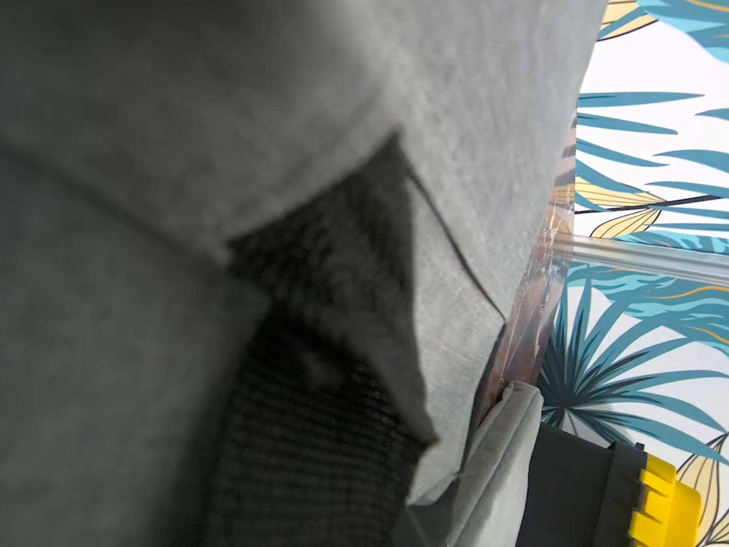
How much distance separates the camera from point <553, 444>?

507 mm

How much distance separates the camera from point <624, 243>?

683 mm

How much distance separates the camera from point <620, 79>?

398 mm

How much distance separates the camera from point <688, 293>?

651 mm

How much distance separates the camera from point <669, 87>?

393 mm

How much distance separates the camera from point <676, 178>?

507 mm

